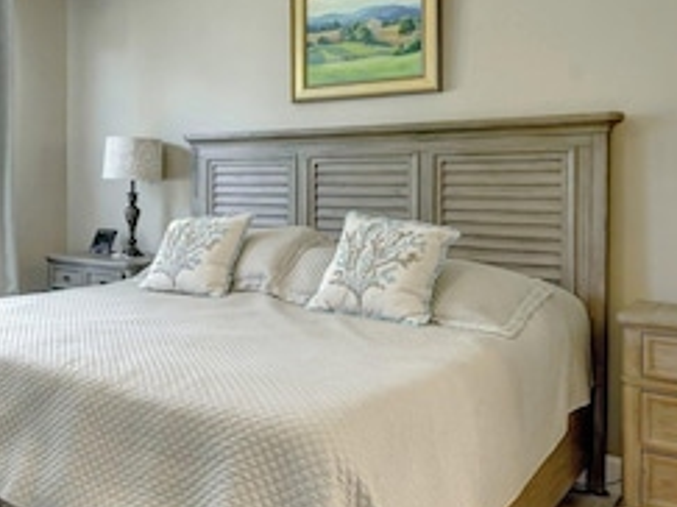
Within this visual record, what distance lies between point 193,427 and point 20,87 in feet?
11.2

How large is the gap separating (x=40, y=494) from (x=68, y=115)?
3374 millimetres

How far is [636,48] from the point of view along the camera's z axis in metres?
3.15

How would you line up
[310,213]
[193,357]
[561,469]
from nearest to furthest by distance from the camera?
[193,357]
[561,469]
[310,213]

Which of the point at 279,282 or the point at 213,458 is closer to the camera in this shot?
the point at 213,458

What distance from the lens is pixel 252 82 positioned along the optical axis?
393cm

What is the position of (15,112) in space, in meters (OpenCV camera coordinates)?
(-1.92, -0.84, 4.06)

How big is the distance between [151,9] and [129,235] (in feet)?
4.45

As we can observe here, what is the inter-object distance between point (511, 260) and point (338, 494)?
2011 millimetres

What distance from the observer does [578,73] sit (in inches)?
128

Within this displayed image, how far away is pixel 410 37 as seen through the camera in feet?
11.5

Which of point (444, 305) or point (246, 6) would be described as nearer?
point (444, 305)

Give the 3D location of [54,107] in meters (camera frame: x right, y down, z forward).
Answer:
(-1.83, -0.95, 4.47)

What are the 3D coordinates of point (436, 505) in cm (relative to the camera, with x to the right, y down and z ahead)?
(19, 55, 180)

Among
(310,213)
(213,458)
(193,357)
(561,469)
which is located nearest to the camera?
(213,458)

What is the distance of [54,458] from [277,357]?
64cm

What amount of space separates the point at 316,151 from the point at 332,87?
0.33m

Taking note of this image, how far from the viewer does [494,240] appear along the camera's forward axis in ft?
11.0

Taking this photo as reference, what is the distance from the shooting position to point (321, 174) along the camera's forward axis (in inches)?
144

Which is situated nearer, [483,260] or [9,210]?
[483,260]

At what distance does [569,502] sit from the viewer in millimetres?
3181

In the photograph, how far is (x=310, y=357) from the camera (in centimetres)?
207

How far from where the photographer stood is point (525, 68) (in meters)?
3.33
